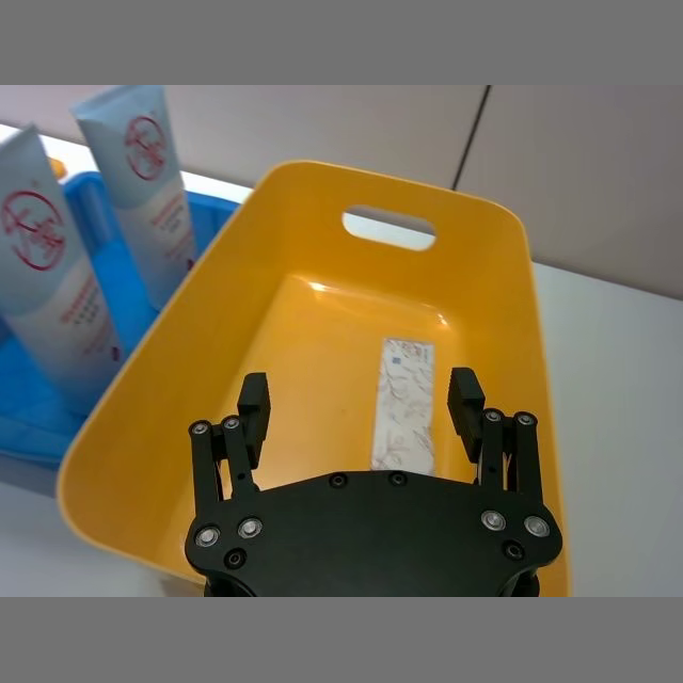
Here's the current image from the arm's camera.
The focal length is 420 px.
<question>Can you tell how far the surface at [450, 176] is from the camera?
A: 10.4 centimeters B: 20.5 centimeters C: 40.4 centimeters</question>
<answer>C</answer>
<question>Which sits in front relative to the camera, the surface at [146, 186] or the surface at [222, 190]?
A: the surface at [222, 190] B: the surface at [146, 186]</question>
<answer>B</answer>
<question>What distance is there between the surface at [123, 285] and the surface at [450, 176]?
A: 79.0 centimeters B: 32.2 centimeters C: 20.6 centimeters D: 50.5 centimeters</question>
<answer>B</answer>
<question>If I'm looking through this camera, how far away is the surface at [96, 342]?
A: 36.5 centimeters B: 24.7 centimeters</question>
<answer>B</answer>
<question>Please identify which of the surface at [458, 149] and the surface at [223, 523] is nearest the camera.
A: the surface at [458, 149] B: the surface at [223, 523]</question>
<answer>B</answer>
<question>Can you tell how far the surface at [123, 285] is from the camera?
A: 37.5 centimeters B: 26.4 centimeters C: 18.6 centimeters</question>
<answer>A</answer>
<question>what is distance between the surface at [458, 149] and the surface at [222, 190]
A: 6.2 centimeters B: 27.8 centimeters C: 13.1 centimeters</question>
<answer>B</answer>
